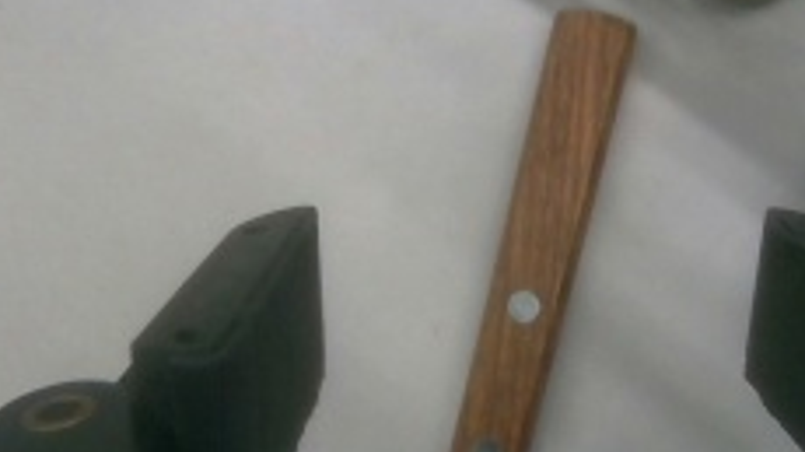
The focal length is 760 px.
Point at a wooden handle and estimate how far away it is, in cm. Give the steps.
Location: (589, 50)
Edge pixels: (499, 254), (573, 273)
Apparent size = √((573 - 499)² + (273 - 254)²) = 76 px
Physical size ≈ 1.4 cm
Depth = focal length · physical size / apparent size = 760 · 1.4 / 76 = 14.0 cm
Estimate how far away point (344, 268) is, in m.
0.158
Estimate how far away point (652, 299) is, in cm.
14.9
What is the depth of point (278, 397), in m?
0.082
